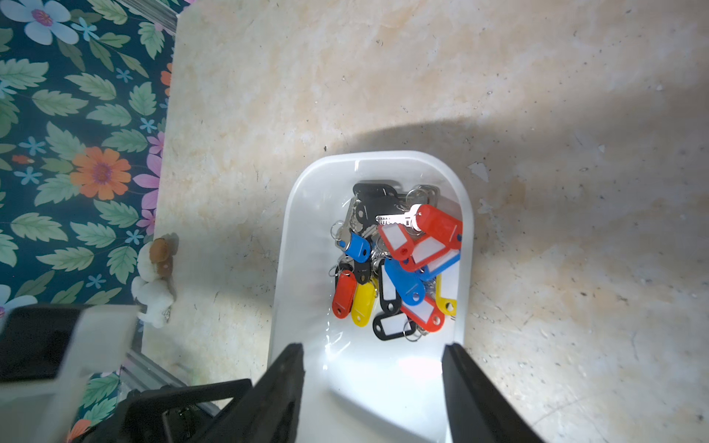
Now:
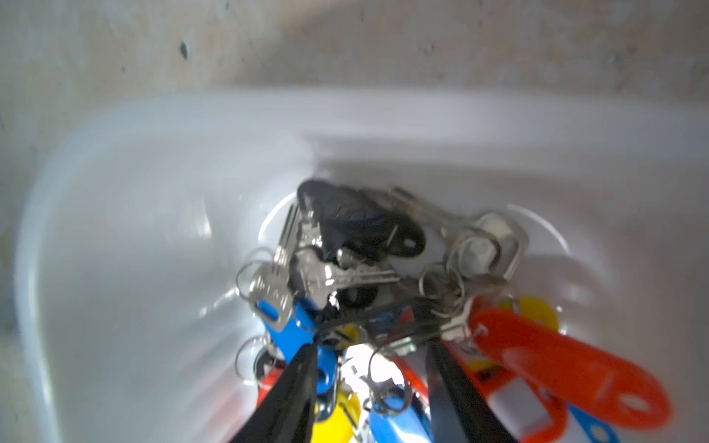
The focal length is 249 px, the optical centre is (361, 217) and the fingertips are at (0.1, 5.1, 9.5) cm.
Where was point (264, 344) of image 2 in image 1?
[340, 260]
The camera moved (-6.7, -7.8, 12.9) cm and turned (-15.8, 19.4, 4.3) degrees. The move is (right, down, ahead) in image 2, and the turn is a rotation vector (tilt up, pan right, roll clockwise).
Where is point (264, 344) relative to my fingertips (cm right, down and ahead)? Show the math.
Same point in image 1: (340, 260)
Lens distortion: small
Without the rotation = (340, 260) rotated by (15.8, -19.4, -4.3) degrees = (250, 196)
Parallax in y = 196 − 344 = -148 px
Pixels from centre = 196 − 217 = -21 px
Depth = (focal length × move down − pixels from centre × move ahead) / parallax = (249 × (-7.8) − (-21) × 12.9) / (-148) = (-1942.2 − (-270.9)) / (-148) = -1671.3 / (-148) = 11.3 cm
Right of the camera ≈ -4.5 cm
Down from the camera ≈ 5.4 cm
Offset = (right, down, depth) − fingertips = (-4.5, 5.4, 11.3) − (0.1, 5.1, 9.5) = (-4.6, 0.3, 1.8) cm
Would the fingertips close on that exact spot? maybe
